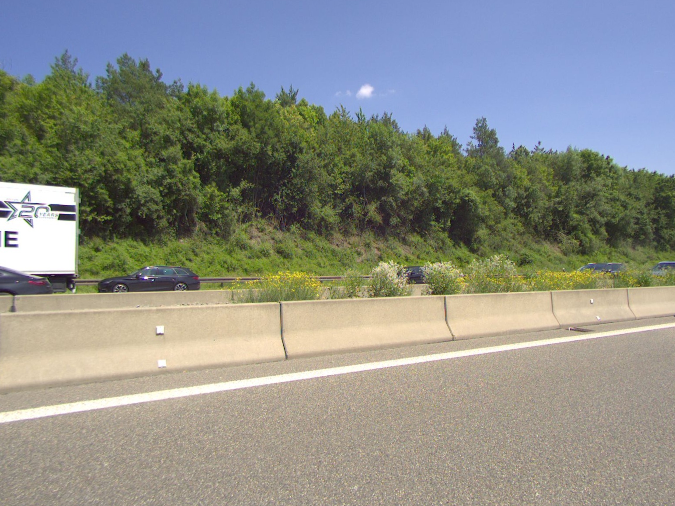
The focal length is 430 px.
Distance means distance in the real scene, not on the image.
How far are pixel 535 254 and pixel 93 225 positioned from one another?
169 feet

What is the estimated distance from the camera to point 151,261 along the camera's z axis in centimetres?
2814

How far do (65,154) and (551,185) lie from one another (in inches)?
2399

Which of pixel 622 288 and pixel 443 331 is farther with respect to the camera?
pixel 622 288

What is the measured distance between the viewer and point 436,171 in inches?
1834

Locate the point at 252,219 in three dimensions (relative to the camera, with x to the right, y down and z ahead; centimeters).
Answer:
(-728, -275, 3615)

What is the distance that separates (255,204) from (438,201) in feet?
67.7

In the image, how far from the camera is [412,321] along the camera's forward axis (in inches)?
312

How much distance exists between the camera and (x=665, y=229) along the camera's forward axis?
80.9m

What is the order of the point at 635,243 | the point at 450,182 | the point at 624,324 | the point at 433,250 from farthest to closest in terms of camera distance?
the point at 635,243
the point at 450,182
the point at 433,250
the point at 624,324

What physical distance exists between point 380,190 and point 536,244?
79.4 feet

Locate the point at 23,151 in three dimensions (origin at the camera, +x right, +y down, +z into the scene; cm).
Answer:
(-1986, -615, 2638)

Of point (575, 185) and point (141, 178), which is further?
point (575, 185)

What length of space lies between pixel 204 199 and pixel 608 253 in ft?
196

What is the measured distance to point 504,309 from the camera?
30.9ft

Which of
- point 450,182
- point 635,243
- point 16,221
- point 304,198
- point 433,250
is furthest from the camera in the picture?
point 635,243

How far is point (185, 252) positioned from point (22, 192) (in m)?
17.3

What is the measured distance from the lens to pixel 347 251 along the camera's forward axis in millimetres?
37079

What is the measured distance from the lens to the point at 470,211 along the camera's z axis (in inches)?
1978

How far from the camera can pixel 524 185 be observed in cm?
5853

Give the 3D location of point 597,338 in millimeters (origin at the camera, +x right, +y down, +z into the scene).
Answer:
(4911, 1567, 8391)

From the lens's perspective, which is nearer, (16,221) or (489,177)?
(16,221)

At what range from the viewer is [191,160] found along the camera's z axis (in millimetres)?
36024
